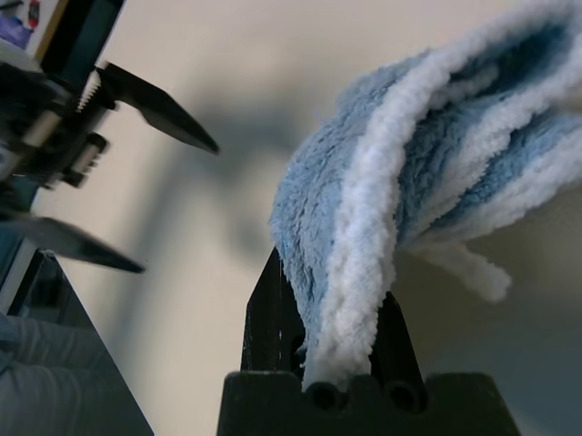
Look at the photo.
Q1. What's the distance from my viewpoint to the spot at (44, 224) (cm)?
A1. 17.0 cm

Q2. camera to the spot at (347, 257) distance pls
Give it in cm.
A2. 7.4 cm

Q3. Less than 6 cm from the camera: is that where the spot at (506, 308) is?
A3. nope

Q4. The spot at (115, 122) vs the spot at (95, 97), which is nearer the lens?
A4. the spot at (95, 97)

